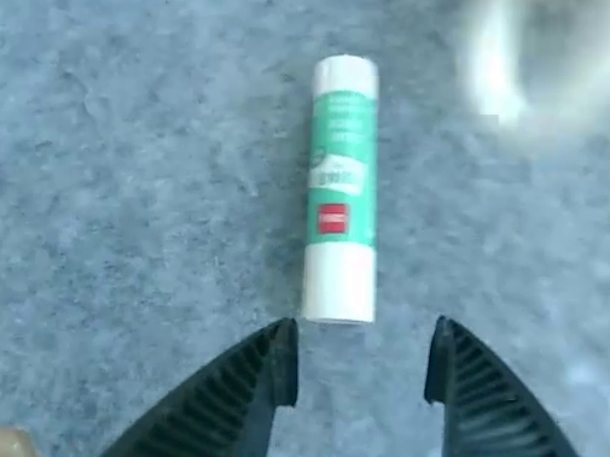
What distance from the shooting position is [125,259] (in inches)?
7.03

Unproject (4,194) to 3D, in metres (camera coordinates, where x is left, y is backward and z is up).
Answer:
(0.100, -0.189, 0.011)

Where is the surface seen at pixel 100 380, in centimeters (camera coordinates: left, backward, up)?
(6.2, -17.0, -4.6)

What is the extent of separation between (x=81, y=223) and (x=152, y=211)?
0.93 inches

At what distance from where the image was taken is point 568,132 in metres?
0.171

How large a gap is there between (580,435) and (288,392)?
89 mm

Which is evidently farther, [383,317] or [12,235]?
[12,235]

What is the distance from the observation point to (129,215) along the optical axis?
18.2 centimetres

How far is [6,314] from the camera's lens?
0.179 meters

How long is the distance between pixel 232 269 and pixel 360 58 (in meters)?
0.077

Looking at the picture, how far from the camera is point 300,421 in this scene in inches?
6.28

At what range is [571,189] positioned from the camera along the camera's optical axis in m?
0.166

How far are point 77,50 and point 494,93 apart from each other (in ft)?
0.479

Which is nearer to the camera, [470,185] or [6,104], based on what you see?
[470,185]

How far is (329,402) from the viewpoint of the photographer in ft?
0.524

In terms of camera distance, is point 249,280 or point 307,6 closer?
point 249,280

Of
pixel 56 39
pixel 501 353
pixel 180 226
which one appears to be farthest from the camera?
pixel 56 39

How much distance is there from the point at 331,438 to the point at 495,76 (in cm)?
12.7

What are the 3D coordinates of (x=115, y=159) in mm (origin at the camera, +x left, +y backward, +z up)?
(63, -188, 23)

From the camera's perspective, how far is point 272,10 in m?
0.195

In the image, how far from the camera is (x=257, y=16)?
0.195 meters

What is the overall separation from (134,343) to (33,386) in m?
0.033

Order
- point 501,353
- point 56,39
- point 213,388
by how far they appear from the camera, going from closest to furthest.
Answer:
point 213,388 → point 501,353 → point 56,39
